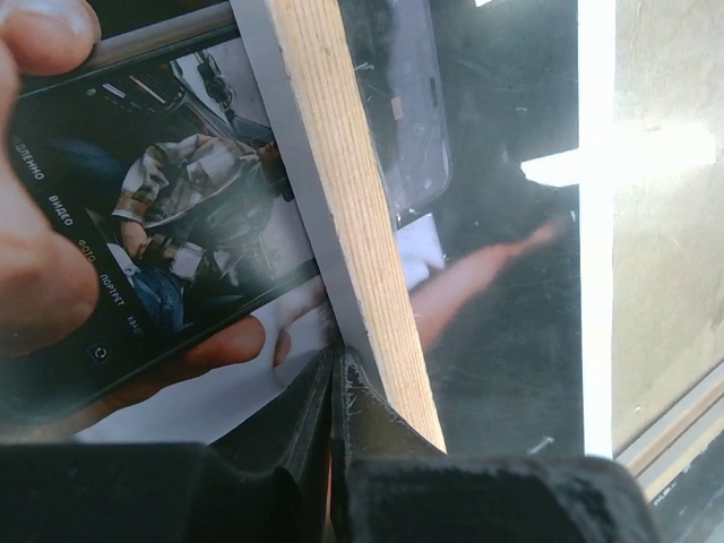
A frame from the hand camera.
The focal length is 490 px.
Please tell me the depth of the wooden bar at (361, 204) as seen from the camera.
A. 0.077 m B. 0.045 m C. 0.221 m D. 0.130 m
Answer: D. 0.130 m
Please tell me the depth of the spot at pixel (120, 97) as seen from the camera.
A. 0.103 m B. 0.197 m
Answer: A. 0.103 m
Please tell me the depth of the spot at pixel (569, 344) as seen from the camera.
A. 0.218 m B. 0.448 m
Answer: A. 0.218 m
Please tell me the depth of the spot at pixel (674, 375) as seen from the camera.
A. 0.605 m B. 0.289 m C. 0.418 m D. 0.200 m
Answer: B. 0.289 m
